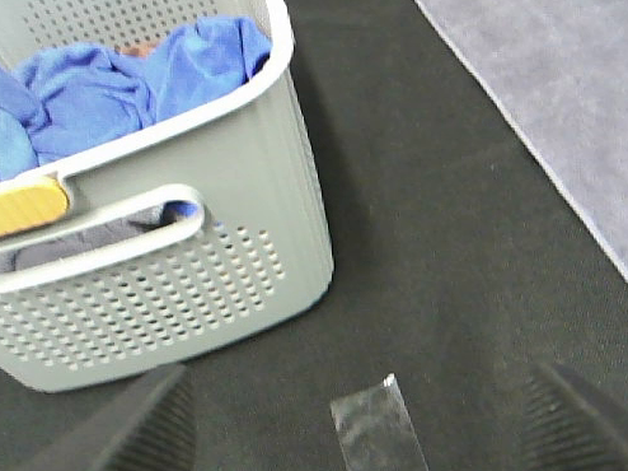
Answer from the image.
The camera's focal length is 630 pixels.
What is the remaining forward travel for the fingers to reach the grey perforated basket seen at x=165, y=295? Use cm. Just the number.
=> 23.1
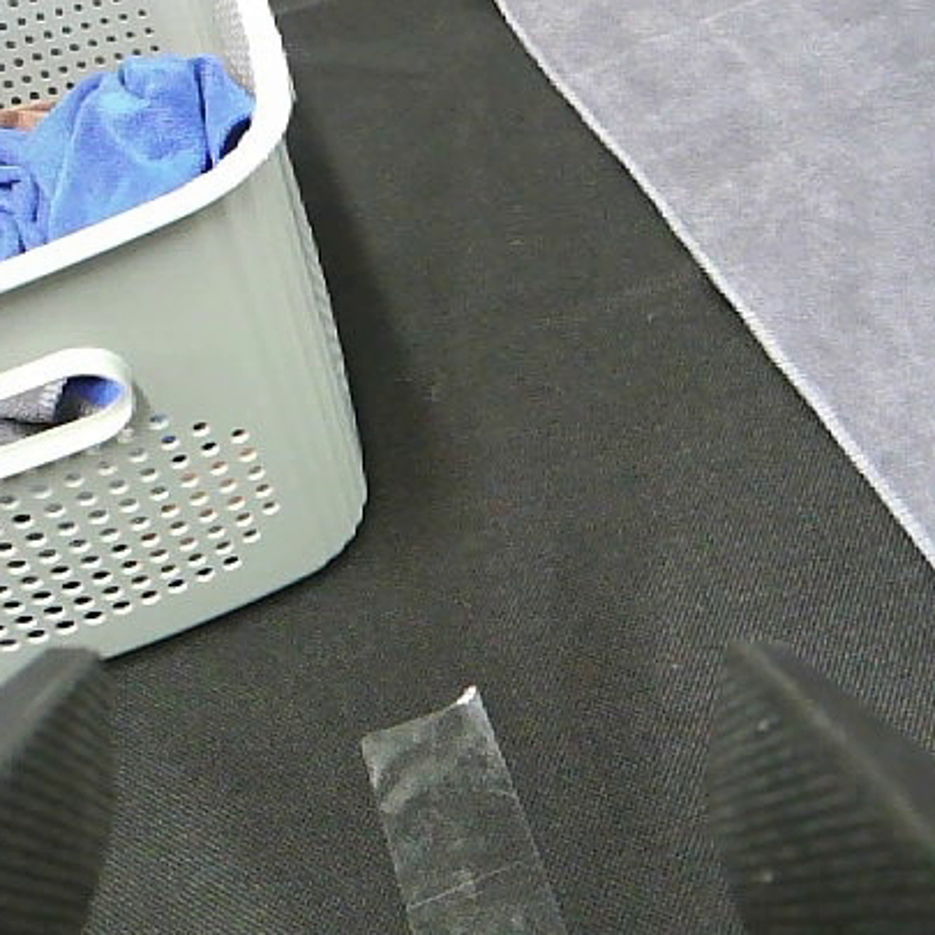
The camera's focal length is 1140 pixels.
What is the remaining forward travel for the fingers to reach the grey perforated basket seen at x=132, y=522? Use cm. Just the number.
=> 23.8
